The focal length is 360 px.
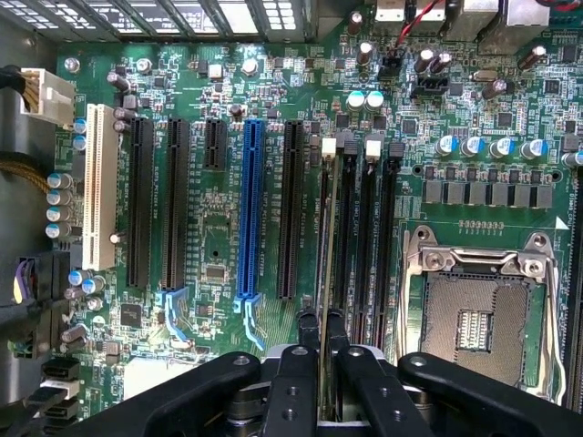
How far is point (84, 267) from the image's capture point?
0.604 feet

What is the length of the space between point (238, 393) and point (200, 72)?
16.1 centimetres

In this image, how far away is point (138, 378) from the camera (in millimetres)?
190

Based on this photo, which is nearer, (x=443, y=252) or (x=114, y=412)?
(x=114, y=412)

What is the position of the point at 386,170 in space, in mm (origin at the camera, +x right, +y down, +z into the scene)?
(47, -26, 177)

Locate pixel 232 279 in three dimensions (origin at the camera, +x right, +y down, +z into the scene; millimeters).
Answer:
(-31, 31, 193)

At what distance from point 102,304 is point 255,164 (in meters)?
0.118

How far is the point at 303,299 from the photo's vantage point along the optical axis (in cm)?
18.9

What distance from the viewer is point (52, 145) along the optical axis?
20.0 cm

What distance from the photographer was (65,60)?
0.197m

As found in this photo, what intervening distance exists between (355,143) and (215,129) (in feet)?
0.236

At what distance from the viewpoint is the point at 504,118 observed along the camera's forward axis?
0.176 metres

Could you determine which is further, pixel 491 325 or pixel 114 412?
pixel 491 325

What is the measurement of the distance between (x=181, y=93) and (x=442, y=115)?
13.6cm

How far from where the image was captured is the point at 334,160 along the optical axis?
17.4 cm

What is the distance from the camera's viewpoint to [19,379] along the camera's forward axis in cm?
19.4

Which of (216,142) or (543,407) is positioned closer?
(543,407)
